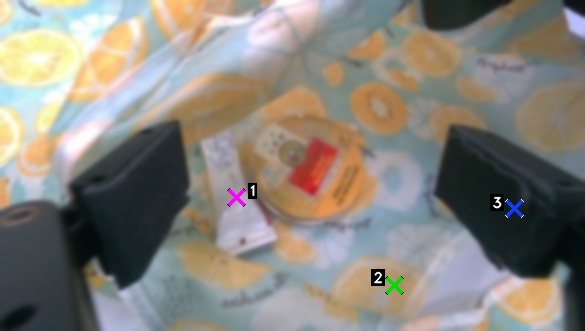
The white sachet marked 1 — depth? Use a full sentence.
The camera is separated from the white sachet marked 1 by 17.9 centimetres.
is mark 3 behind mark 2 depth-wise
no
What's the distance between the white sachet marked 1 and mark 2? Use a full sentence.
The real-world distance between the white sachet marked 1 and mark 2 is approximately 11.1 centimetres.
